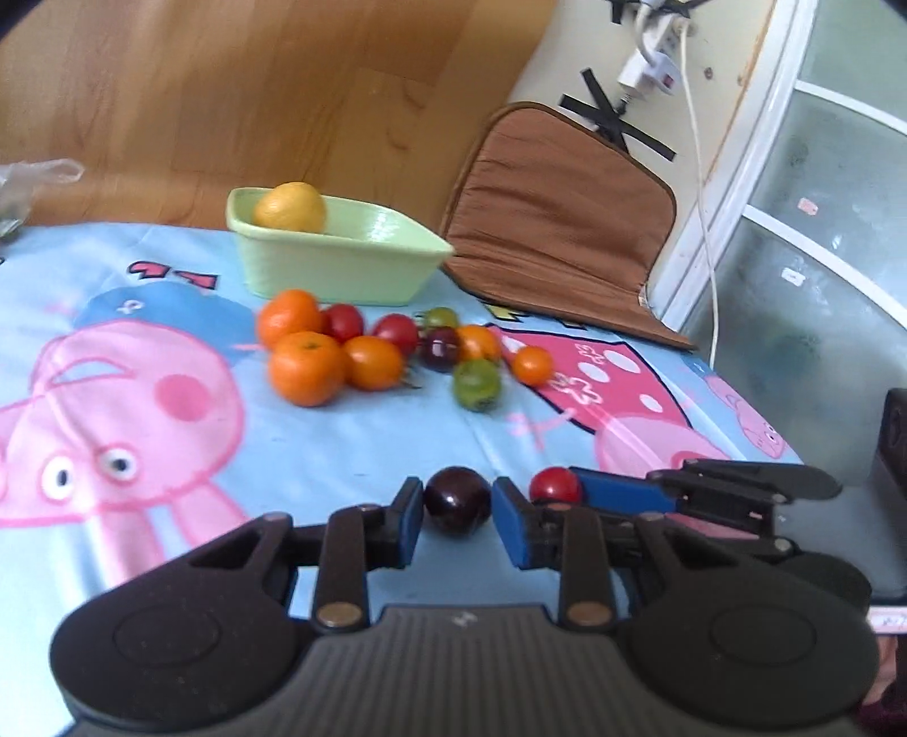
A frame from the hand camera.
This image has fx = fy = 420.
Input: Vertically in the frame, which direction is the yellow lemon from the green tomato at x=477, y=380: down or up?
Output: Up.
Input: Pretend the robot grabs the yellow lemon and brings it to the dark purple round fruit at x=458, y=495. Does the gripper carry it left or right in the frame?
Output: Right.
Input: Taking the yellow lemon as the fixed target, in which direction, right or left, must the green tomato at x=477, y=380 travel within the frame?
Output: Left.
Input: Determine whether the green tomato at x=477, y=380 is down or up from the pale green plastic rectangular basket at x=373, y=254 in the image.
Output: Down.
Input: Relative to where the dark purple round fruit at x=458, y=495 is, is the yellow lemon closer to the lens or farther from it?
Output: Farther.
